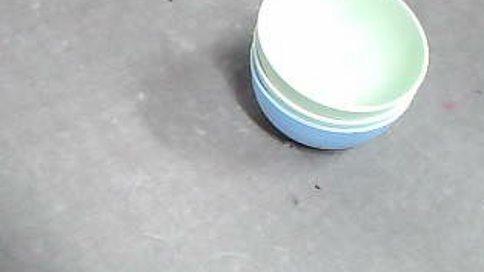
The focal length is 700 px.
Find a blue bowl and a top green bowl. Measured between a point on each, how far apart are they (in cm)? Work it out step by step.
Blue bowl: pixel (298, 128), depth ≈ 56.3 cm
Top green bowl: pixel (340, 40), depth ≈ 59.2 cm
Offset across the image ≈ 8.7 cm
Depth offset = 59.2 − 56.3 = 2.9 cm
Distance = √(offset across the image² + depth offset²) = √(8.7² + 2.9²) = 9.2 cm
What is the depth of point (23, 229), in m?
0.519
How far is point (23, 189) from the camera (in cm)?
53.7
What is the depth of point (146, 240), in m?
0.525
